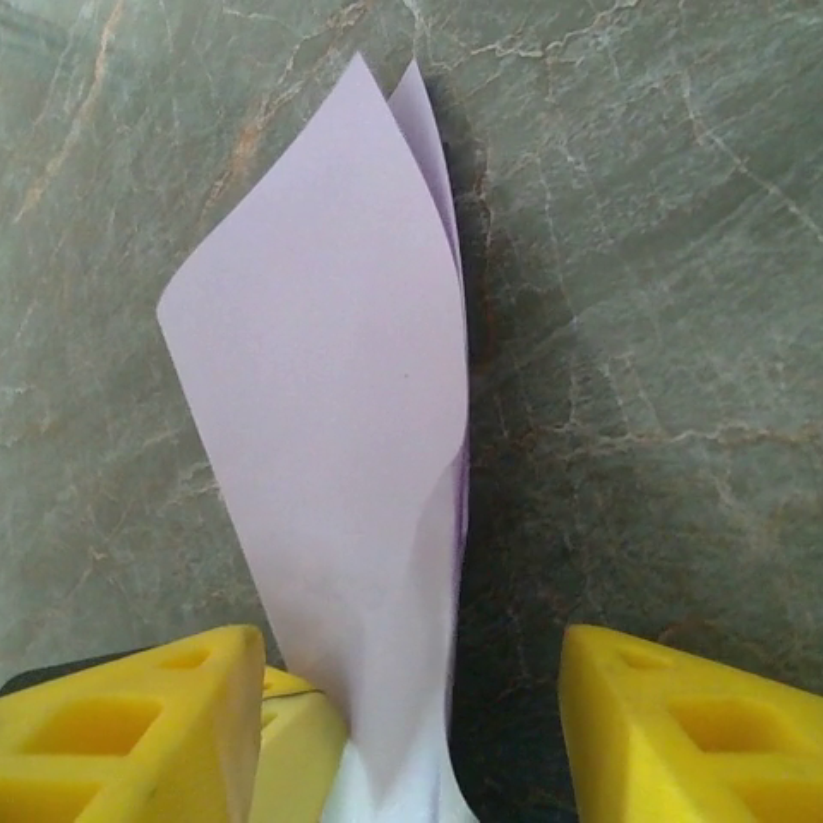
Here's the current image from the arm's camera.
Work out how the tool tip must move in its own frame to touch the paper at 314,321. Answer in a sentence. -> 2.3cm left, 2.2cm up and 8.0cm forward to get there.
